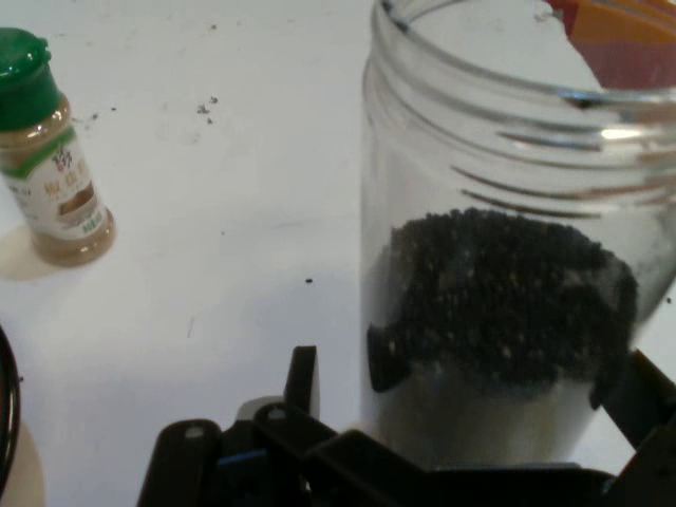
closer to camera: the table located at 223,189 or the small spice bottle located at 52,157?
Closer: the small spice bottle
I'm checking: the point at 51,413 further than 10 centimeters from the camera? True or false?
True
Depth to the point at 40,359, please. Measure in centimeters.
Approximately 26.8 centimeters.
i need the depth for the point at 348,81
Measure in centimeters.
Its depth is about 39.6 centimeters.
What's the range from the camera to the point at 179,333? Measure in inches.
Around 10.8 inches.
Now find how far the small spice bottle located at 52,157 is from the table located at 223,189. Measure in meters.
It comes to 0.094 meters.
